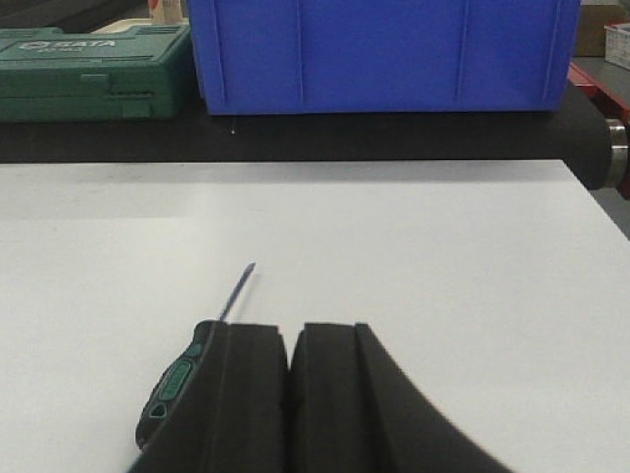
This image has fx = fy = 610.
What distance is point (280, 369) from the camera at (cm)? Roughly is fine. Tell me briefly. Somewhere near 11 centimetres.
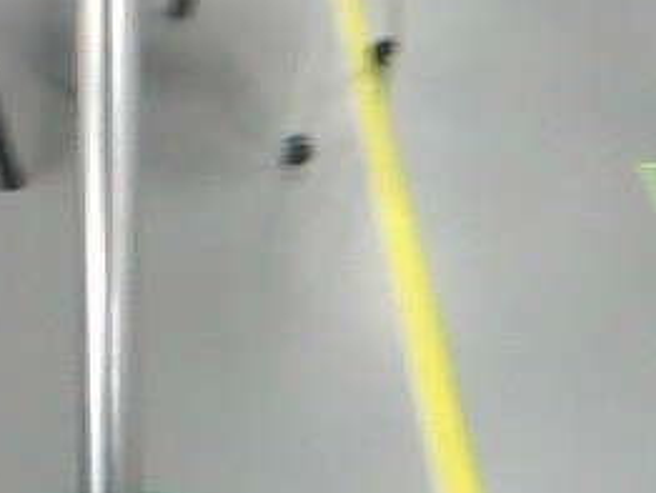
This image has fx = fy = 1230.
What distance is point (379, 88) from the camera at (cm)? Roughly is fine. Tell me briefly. Somewhere near 263 centimetres.
